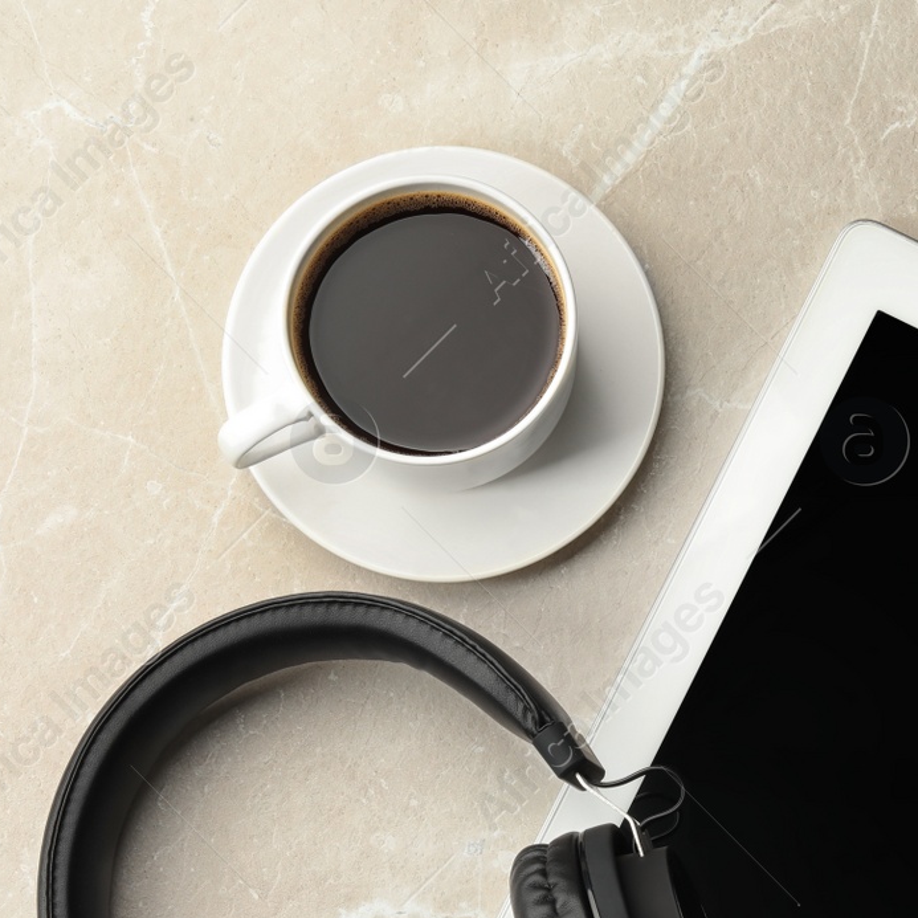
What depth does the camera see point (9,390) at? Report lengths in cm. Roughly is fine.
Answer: Point (9,390) lies at roughly 50 cm from the camera.
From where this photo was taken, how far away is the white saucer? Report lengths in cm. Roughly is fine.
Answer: The distance between the lens and the white saucer is 48 cm.
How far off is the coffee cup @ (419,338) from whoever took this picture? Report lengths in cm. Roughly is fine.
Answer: The camera sees the coffee cup @ (419,338) at a depth of 46 cm.
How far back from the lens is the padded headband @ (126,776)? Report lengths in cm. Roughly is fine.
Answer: Along the camera's viewing axis, the padded headband @ (126,776) is 46 cm out.
